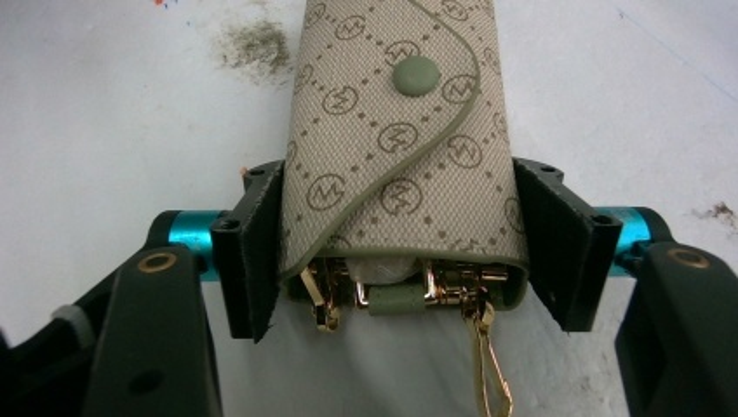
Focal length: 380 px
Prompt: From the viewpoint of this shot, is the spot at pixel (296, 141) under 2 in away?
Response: no

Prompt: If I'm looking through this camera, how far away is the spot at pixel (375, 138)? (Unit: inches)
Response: Its depth is about 3.0 in.

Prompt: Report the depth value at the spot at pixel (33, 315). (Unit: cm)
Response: Somewhere near 9.6 cm.

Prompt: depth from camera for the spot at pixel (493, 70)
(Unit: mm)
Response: Roughly 92 mm from the viewpoint.

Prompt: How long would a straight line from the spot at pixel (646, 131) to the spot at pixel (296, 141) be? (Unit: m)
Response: approx 0.112 m

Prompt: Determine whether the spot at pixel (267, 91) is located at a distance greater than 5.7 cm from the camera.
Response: yes

